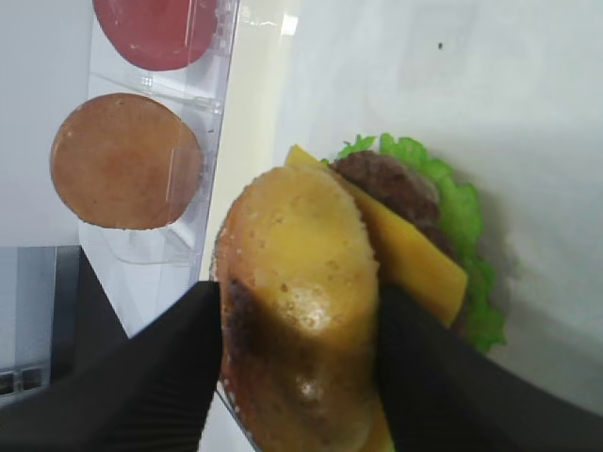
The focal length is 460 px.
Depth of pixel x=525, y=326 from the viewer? 14.3 cm.
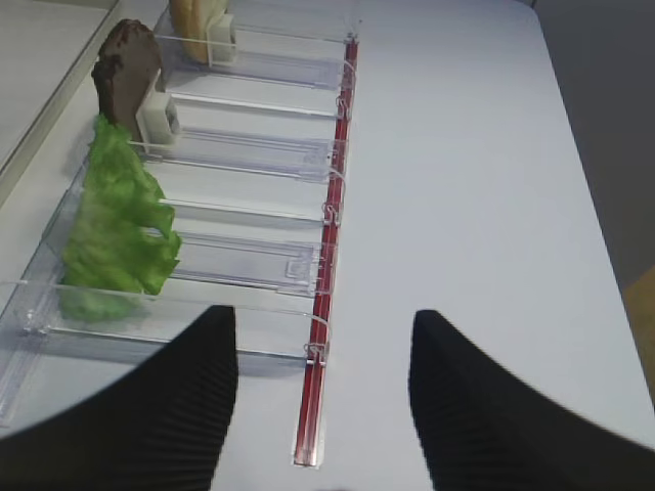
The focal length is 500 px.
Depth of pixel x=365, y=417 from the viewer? 27.9 cm.
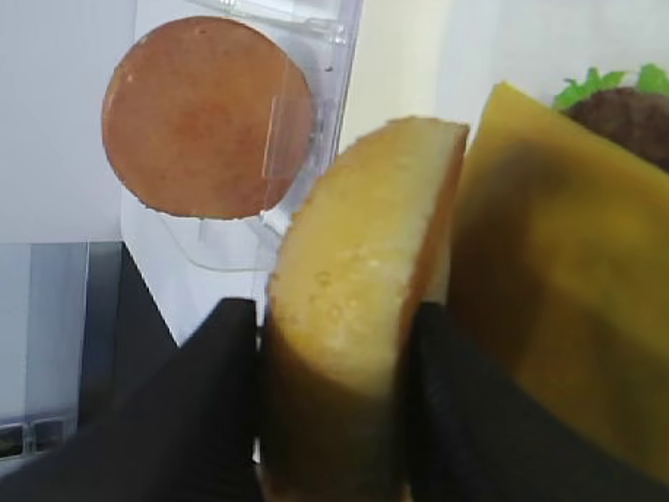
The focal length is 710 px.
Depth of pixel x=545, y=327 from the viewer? 14.8 cm.
